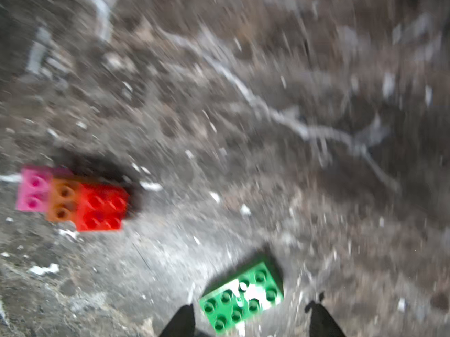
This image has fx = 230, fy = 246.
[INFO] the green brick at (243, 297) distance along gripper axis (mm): 66
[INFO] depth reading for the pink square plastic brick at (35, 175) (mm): 181
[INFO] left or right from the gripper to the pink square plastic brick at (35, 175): left
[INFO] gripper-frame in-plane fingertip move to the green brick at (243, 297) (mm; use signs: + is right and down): [-5, 70]
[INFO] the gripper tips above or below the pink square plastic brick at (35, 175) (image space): below
